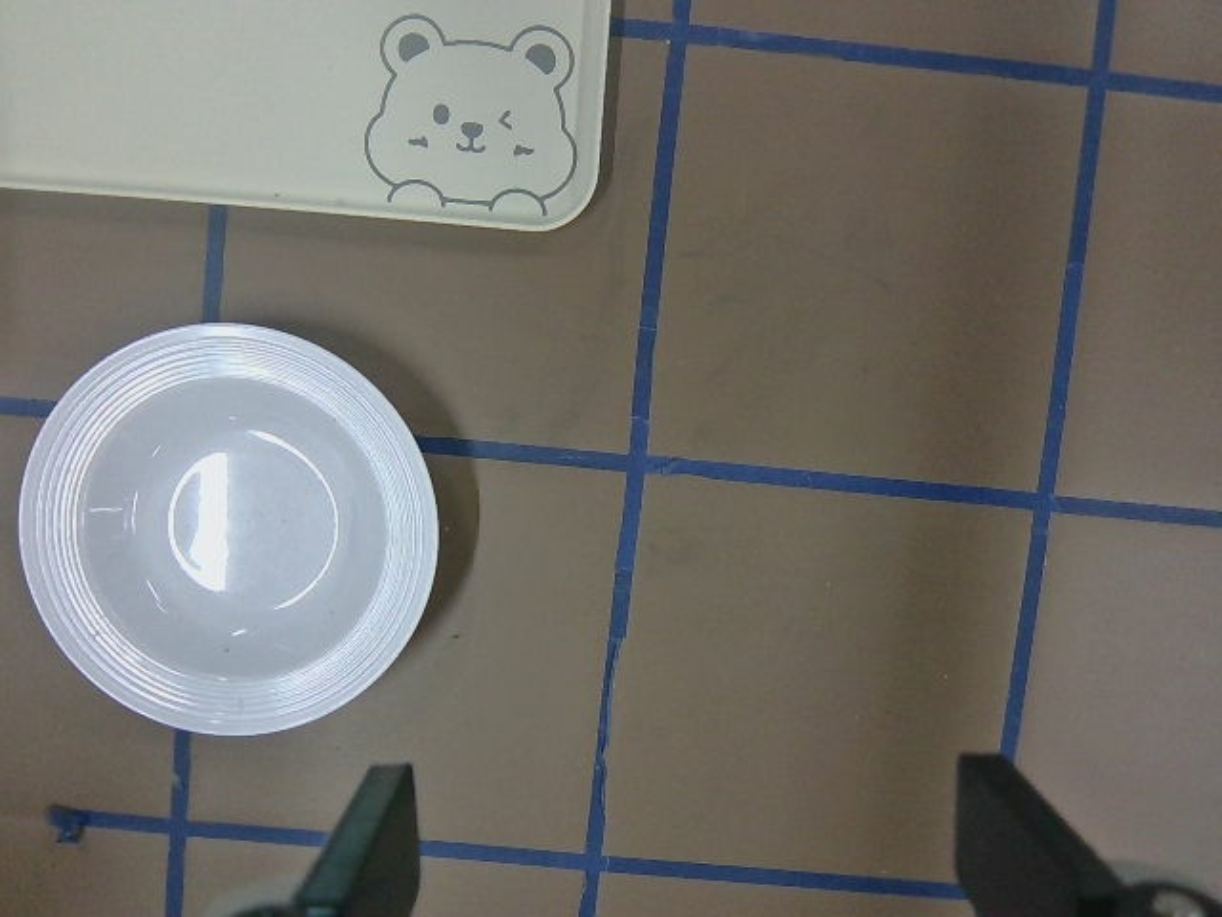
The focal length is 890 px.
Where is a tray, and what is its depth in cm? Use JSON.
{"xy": [231, 98], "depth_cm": 48.5}
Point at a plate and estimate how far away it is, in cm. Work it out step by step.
Position in the image: (231, 526)
Endpoints: (18, 531), (438, 531)
Size in pixels = 438 − 18 = 420 px
True size ≈ 22.4 cm
Distance = focal length × true size / size in pixels = 890 × 22.4 / 420 = 47.5 cm
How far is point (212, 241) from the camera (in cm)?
49.5
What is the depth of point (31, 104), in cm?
48.3
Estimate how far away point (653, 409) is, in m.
0.508
